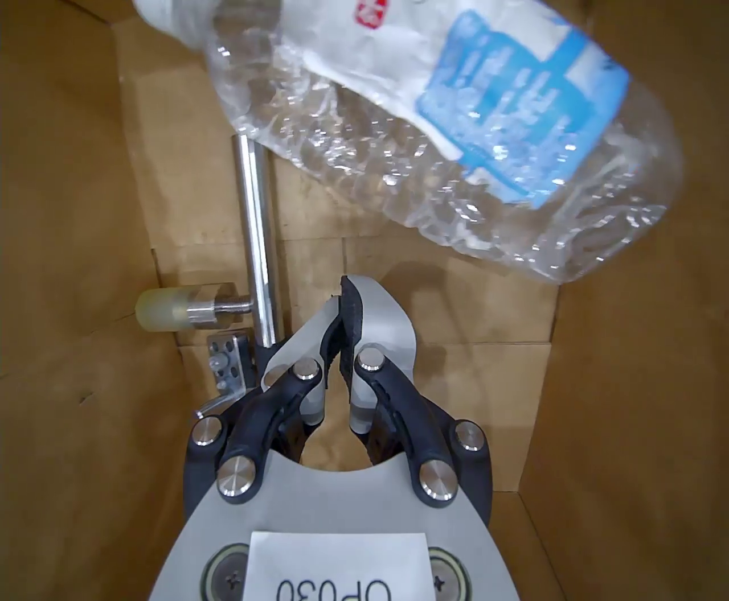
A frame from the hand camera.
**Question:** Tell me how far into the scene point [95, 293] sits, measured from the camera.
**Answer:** 14.2 centimetres

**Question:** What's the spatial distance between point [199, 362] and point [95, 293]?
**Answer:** 6.9 centimetres

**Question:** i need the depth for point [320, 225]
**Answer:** 13.9 centimetres

